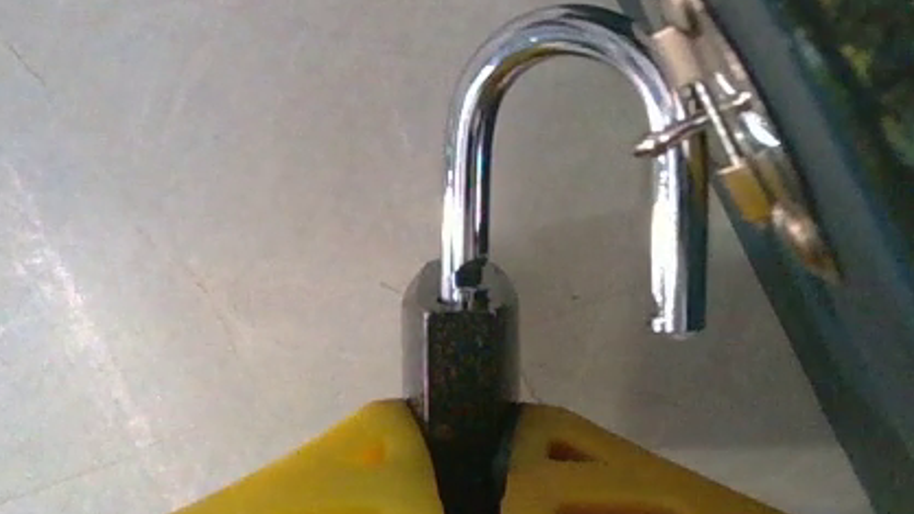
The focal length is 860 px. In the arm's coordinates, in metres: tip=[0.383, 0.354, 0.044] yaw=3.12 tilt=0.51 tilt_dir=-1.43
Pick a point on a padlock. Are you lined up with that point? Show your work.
Padlock: at (490, 311)
Going straight down, the gripper lands at: (488, 401)
Error right in the image: about 0.003 m
Error up in the image: about 0.017 m
Image right, in the arm's axes = (cos(yaw), sin(yaw)) = (cos(3.12), sin(3.12)) = (-1.000, 0.022)
Image up, in the arm's axes = (-sin(yaw), cos(yaw)) = (-0.022, -1.000)
Move = error right * image right + error up * image up = 0.003 * (-1.000, 0.022) + 0.017 * (-0.022, -1.000) = (-0.003, -0.017) m
Target = tip + move = (0.383, 0.354) + (-0.003, -0.017) = (0.380, 0.337) m
Length of the move = sqrt((-0.003)^2 + (-0.017)^2) = 0.017 m
Lined up (within 0.02 m)? 0.017 < 0.02, so yes
